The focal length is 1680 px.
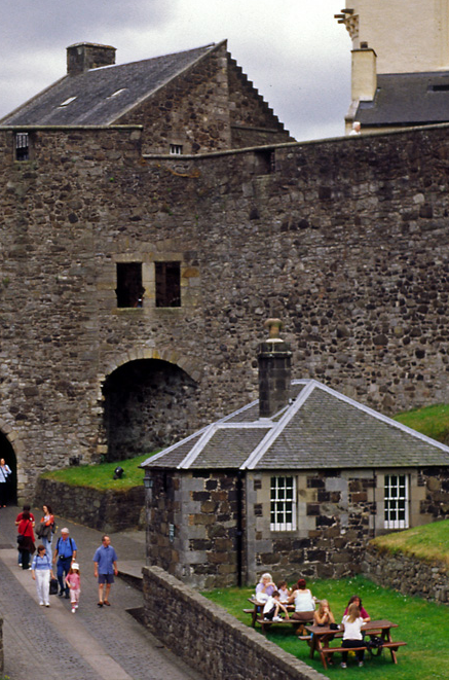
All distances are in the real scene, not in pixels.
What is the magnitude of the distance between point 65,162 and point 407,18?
30.3ft

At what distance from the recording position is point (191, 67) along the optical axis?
45.3m

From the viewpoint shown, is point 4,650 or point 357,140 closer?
point 4,650

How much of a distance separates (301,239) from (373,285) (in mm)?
2279

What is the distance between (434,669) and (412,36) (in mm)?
22778

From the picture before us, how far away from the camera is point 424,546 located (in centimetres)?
2731

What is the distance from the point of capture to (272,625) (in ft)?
82.9

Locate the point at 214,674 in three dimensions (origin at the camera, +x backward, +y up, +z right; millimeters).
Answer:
(-25233, -4988, -156)

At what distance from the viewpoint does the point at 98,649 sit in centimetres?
2674

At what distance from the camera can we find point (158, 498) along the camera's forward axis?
101 feet

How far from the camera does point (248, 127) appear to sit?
4681cm

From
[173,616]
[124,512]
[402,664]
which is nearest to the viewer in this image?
[402,664]

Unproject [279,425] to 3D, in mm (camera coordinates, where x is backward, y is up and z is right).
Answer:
(-30377, -1534, 997)

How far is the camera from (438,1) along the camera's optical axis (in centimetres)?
4176

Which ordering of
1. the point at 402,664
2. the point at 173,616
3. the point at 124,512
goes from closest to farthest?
1. the point at 402,664
2. the point at 173,616
3. the point at 124,512

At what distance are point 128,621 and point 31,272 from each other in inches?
535

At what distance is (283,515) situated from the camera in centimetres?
2940

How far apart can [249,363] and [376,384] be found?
398 centimetres

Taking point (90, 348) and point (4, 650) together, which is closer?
point (4, 650)

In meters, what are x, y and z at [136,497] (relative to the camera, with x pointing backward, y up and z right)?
(-36.02, -3.36, -1.89)

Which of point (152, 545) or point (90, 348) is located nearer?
point (152, 545)

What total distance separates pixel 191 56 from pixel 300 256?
1132 cm

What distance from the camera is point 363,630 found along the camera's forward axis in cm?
2326
